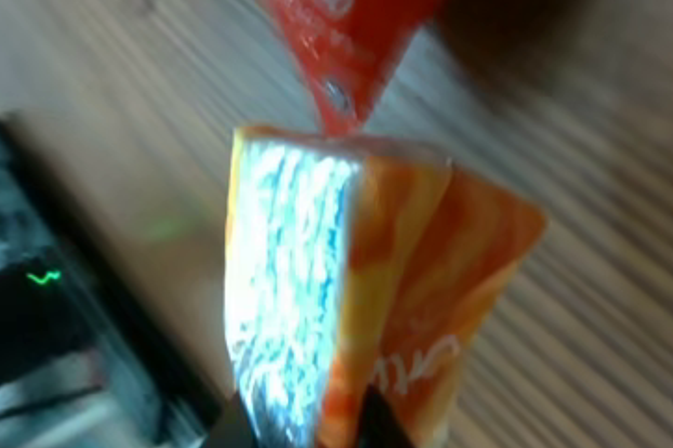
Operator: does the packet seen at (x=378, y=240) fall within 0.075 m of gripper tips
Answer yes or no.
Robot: Yes.
